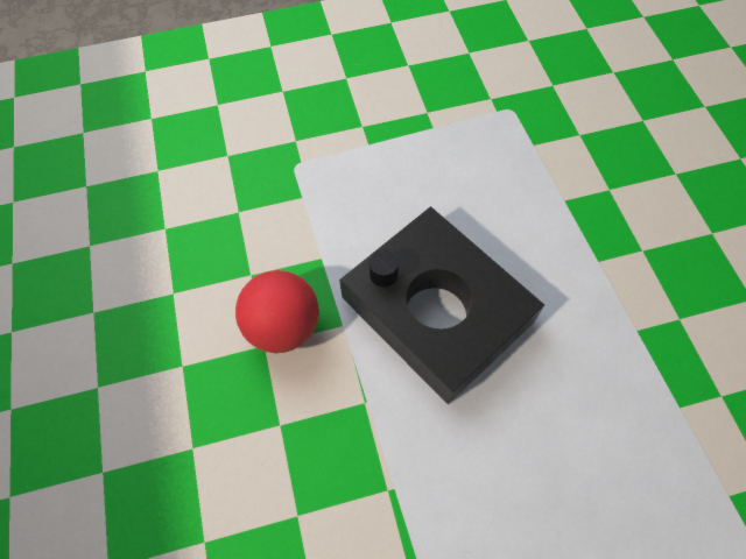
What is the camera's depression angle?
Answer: 63 degrees
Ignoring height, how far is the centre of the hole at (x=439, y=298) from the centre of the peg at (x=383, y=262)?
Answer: 1.7 inches
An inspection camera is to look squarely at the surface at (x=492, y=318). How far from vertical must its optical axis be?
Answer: 0 degrees
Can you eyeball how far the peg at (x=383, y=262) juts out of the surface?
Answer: 0.7 inches
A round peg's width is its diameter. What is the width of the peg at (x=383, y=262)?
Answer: 0.8 inches
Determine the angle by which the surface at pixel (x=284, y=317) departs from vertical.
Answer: 53 degrees
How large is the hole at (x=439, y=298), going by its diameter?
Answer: 1.8 inches
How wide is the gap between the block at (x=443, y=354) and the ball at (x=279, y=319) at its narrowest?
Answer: 0.8 inches
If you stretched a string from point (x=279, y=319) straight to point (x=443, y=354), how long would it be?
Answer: 4.3 inches
